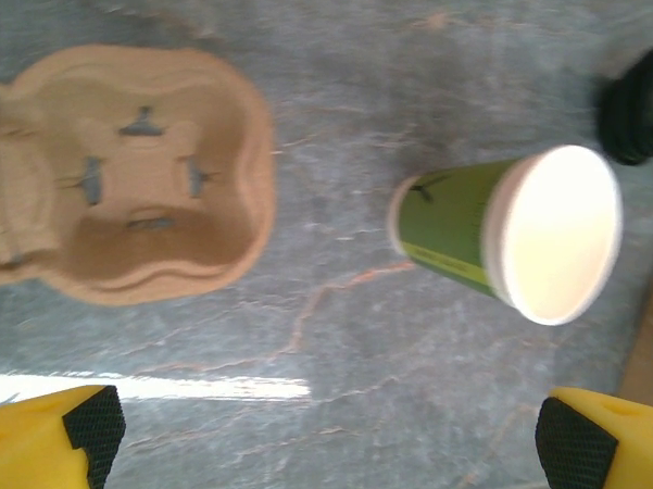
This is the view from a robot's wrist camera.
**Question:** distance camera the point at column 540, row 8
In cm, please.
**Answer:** 33.4 centimetres.

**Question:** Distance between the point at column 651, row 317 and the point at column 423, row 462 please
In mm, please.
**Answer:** 321 millimetres.

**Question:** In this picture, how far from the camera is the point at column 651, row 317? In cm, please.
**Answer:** 46.9 centimetres.

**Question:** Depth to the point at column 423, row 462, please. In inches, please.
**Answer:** 13.6 inches.

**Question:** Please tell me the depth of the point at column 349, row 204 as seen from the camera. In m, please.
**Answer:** 0.277 metres.

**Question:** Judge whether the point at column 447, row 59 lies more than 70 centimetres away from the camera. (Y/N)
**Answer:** N.

